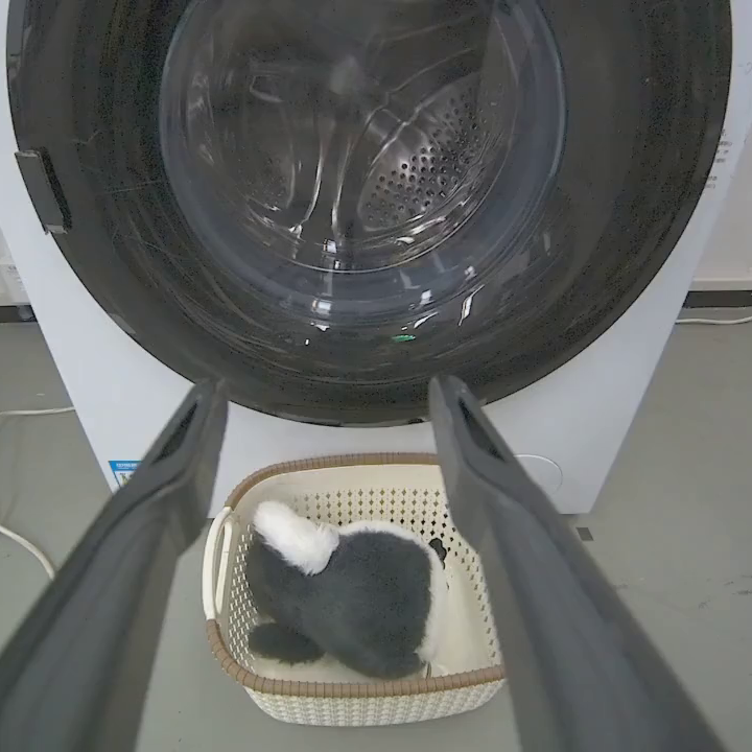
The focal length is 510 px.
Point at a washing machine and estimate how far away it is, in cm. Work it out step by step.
Pixel: (343, 200)
Edges: (13, 256), (699, 256)
Apparent span = 699 − 13 = 686 px
Physical span ≈ 58.8 cm
Distance from the camera = focal length × physical span / apparent span = 510 × 58.8 / 686 = 43.7 cm
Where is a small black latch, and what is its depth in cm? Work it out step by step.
Pixel: (32, 160)
Edges: (30, 150), (60, 233)
Apparent span = √((60 − 30)² + (233 − 150)²) = 88 px
Physical span ≈ 6.0 cm
Distance from the camera = focal length × physical span / apparent span = 510 × 6.0 / 88 = 34.8 cm
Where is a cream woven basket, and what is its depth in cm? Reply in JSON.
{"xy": [343, 489], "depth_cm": 58.1}
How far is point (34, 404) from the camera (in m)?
0.899
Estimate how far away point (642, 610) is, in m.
0.566
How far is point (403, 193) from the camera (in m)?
0.445
